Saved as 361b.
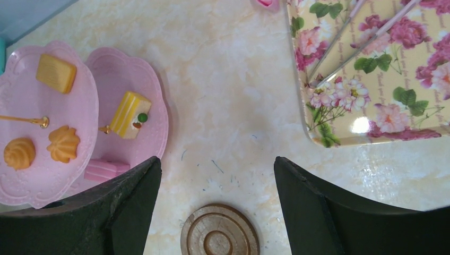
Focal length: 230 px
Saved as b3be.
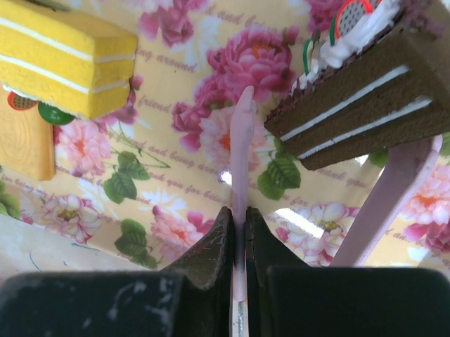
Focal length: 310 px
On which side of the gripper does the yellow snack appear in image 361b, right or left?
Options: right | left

left

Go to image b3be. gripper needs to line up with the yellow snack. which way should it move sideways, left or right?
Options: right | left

left

